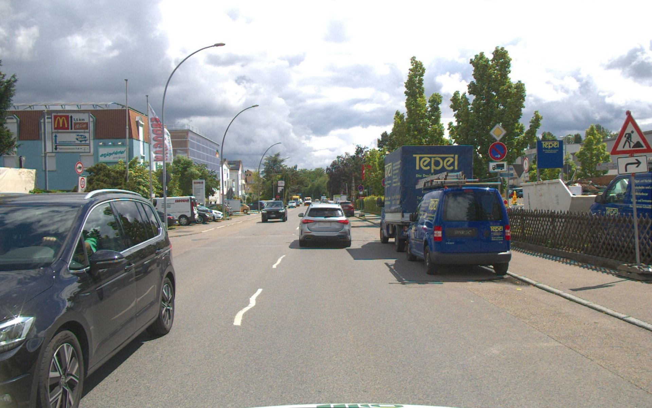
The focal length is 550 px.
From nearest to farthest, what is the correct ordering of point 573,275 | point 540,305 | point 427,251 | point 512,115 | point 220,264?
point 540,305, point 573,275, point 427,251, point 220,264, point 512,115

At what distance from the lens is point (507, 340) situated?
6.11m

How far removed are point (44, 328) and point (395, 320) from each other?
4.50m

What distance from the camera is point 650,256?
10593mm

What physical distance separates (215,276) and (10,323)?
7.84 m

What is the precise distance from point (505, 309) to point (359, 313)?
2130 millimetres

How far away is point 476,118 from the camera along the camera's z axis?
29.8m

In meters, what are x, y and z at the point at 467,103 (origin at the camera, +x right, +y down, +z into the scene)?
(7.42, -5.06, 29.84)

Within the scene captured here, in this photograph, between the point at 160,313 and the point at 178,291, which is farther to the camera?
the point at 178,291

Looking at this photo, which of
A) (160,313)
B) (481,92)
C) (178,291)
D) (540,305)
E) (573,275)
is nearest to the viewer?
(160,313)

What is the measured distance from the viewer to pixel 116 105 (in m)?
58.2

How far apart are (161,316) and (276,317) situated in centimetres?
183

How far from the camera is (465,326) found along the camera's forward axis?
22.6 ft

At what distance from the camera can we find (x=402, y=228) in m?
16.7

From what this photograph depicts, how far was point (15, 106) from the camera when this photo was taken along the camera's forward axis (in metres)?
18.1

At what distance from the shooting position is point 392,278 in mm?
11150

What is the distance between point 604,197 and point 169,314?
10.9 m

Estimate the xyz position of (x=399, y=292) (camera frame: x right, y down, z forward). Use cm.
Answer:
(120, 154, 962)

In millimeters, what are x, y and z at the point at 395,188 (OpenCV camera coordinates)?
(2014, -370, 17132)

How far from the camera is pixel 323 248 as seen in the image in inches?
723

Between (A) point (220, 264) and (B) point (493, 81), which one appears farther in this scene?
(B) point (493, 81)

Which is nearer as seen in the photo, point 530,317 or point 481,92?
point 530,317

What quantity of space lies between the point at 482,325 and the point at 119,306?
170 inches
